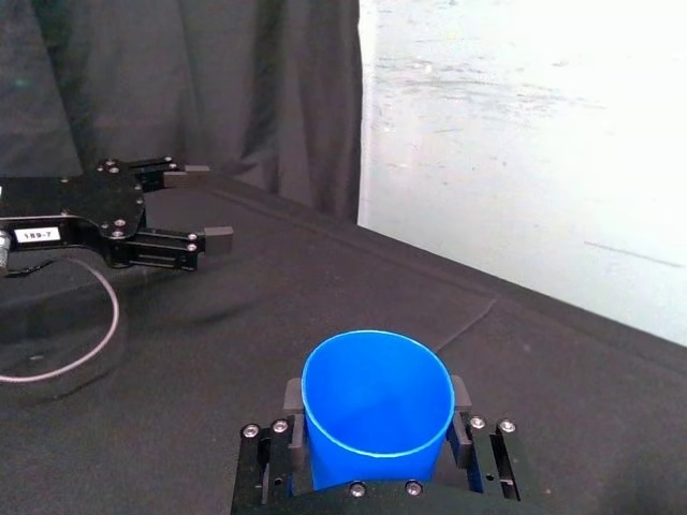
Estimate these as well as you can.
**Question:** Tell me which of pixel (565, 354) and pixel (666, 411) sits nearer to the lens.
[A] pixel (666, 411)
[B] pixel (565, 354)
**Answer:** A

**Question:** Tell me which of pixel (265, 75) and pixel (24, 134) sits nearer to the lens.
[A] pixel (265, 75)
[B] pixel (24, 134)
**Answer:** B

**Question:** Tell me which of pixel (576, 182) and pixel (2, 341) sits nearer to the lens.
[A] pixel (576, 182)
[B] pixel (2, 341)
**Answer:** B

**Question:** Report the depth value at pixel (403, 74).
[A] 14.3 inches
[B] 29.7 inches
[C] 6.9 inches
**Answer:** B

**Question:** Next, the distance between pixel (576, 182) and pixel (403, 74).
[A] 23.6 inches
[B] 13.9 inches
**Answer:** B

